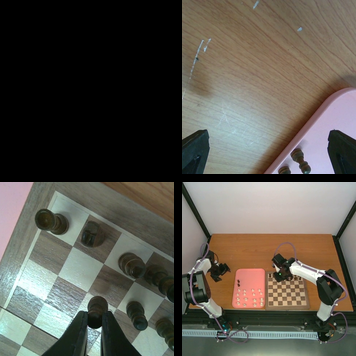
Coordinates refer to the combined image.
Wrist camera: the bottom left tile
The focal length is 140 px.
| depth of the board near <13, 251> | 131 mm. |
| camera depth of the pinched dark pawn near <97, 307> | 98 mm. |
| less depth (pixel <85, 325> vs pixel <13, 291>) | Pixel <85, 325>. |
